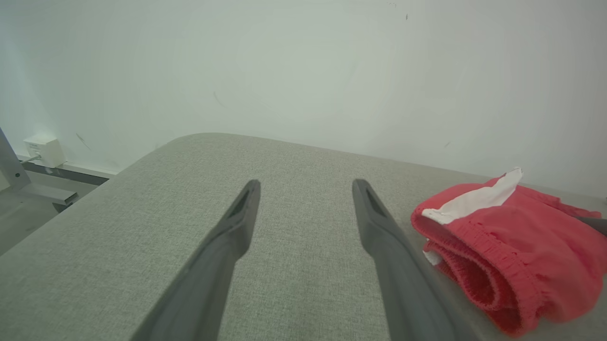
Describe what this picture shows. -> Two dark gripper fingers reach over a plain greyish surface with a crumpled red cloth item with white parts on the right, and a pale wall stands behind.
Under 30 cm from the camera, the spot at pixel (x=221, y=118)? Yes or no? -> no
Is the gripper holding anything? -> No, its two fingers are open with nothing between them.
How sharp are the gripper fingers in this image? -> The gripper fingers look somewhat blurry and out of focus.
